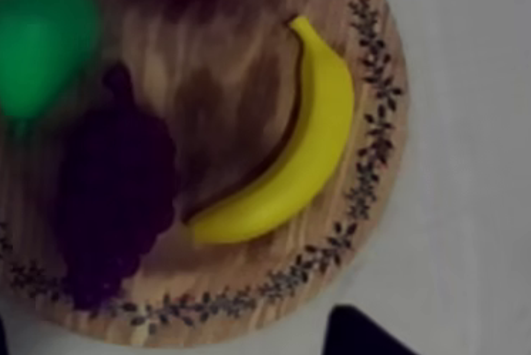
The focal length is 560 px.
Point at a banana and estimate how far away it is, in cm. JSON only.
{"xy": [256, 208], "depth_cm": 30.4}
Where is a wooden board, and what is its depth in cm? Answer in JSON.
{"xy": [209, 54], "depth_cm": 31.7}
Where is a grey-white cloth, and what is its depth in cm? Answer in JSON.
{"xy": [476, 275], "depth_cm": 37.2}
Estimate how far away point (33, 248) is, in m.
0.305
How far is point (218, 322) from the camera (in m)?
0.327
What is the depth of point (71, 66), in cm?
26.9
